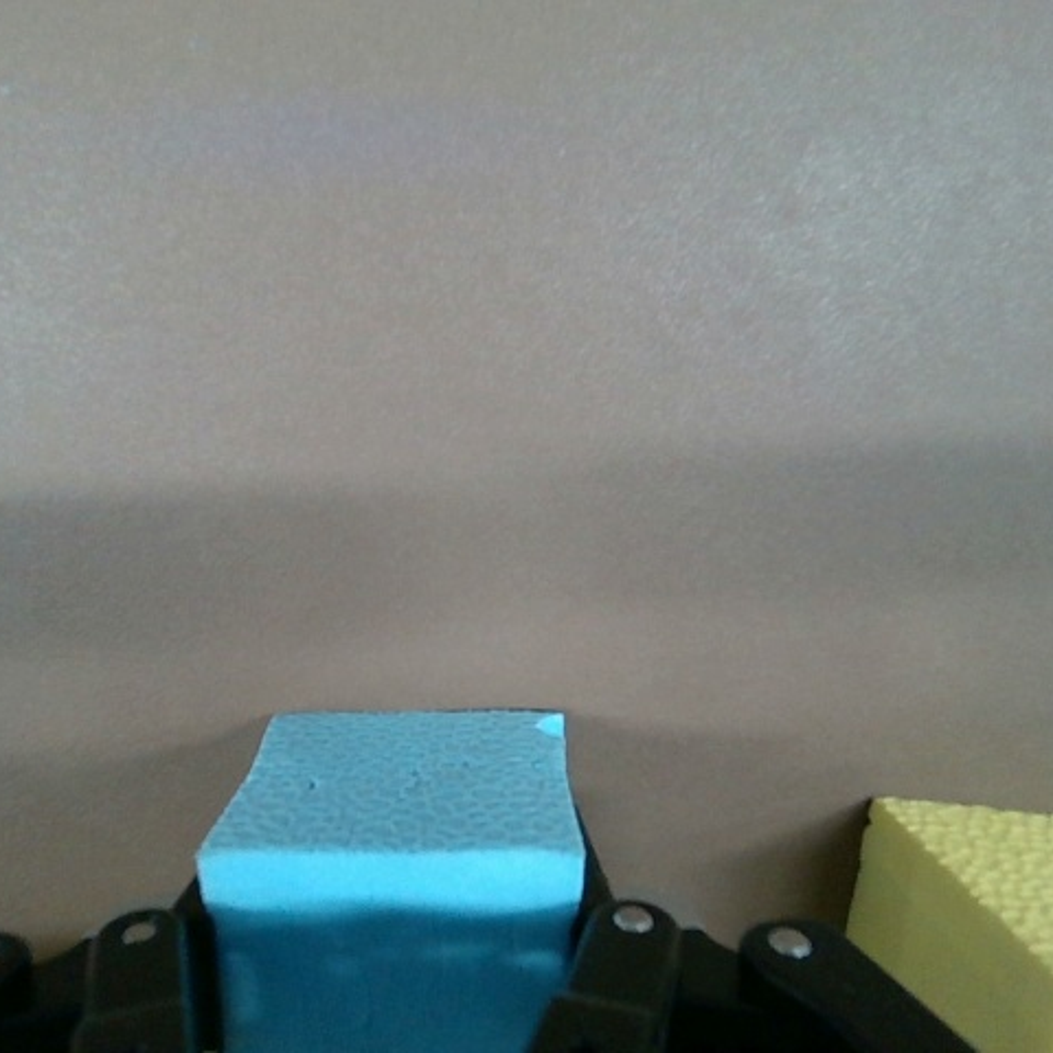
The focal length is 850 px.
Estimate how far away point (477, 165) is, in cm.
15.7
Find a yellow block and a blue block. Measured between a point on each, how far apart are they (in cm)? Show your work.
Yellow block: at (1018, 920), depth ≈ 14.3 cm
Blue block: at (389, 867), depth ≈ 11.7 cm
Difference in the image plane ≈ 10.6 cm
Depth difference = 14.3 - 11.7 = 2.6 cm
Distance = √(difference in the image plane² + depth difference²) = √(10.6² + 2.6²) = 10.9 cm
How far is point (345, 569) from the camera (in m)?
0.169
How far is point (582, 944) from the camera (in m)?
0.110
